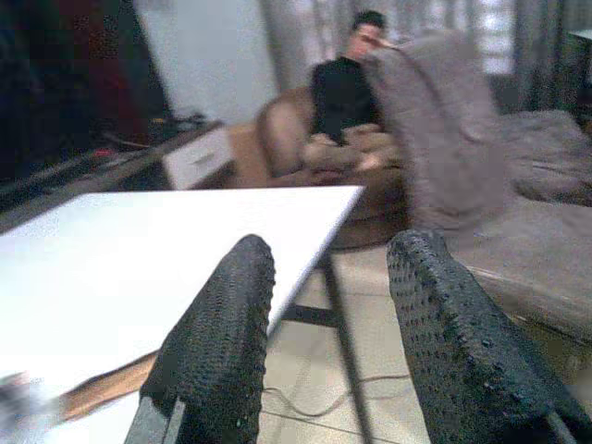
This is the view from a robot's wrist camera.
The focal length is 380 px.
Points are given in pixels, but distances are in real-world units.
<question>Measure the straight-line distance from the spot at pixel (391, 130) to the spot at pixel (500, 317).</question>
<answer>The distance is about 777 millimeters.</answer>
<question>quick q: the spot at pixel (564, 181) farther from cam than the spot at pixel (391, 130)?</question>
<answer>Yep.</answer>
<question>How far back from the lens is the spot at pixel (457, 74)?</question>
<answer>Roughly 862 millimeters from the viewpoint.</answer>
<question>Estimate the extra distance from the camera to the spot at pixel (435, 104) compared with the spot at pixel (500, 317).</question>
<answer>Around 756 millimeters deeper.</answer>
